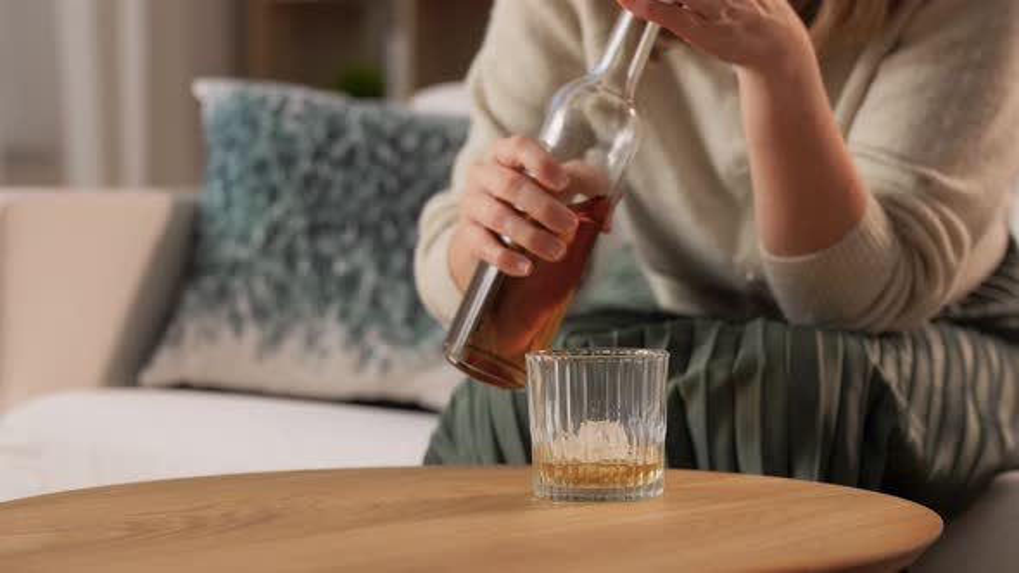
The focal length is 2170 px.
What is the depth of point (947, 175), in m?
1.801
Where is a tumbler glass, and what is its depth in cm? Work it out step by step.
Position in the image: (598, 423)
Endpoints: (596, 349), (600, 499)
Span in pixels = sqrt((600 - 596)^2 + (499 - 349)^2) = 150 px
True span ≈ 9.5 cm
Distance = focal length * true span / span in pixels = 2170 * 9.5 / 150 = 137.4 cm
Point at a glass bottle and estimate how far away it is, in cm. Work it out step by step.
Position in the image: (600, 163)
Endpoints: (486, 380), (645, 25)
Span in pixels = sqrt((645 - 486)^2 + (380 - 25)^2) = 389 px
True span ≈ 27.5 cm
Distance = focal length * true span / span in pixels = 2170 * 27.5 / 389 = 153.4 cm
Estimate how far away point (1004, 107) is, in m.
1.823
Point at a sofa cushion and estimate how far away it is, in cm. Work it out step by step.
Position in the image: (311, 251)
Endpoints: (294, 392), (329, 95)
Span in pixels = sqrt((329 - 294)^2 + (392 - 95)^2) = 299 px
True span ≈ 36.6 cm
Distance = focal length * true span / span in pixels = 2170 * 36.6 / 299 = 265.6 cm
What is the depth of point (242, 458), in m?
2.187
